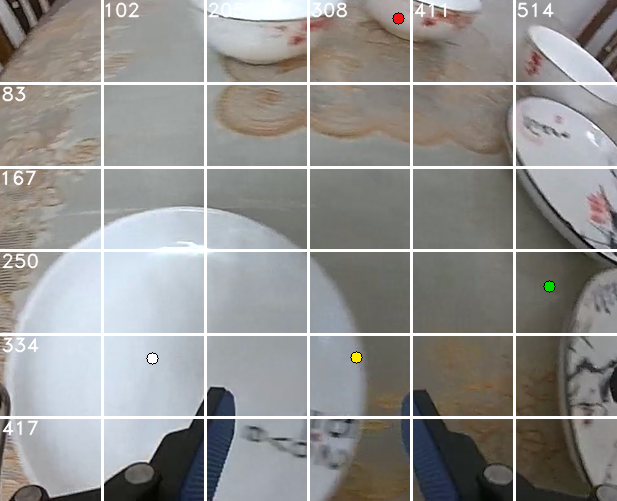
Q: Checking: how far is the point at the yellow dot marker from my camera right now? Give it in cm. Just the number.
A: 17.2
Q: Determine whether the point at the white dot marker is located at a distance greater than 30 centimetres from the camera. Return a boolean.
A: false
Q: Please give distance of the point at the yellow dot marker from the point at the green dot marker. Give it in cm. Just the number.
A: 17.0
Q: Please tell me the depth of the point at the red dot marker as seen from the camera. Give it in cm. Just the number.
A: 32.6
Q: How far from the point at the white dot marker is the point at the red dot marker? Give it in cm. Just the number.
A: 35.5
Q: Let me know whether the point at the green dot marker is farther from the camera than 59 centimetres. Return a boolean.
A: false
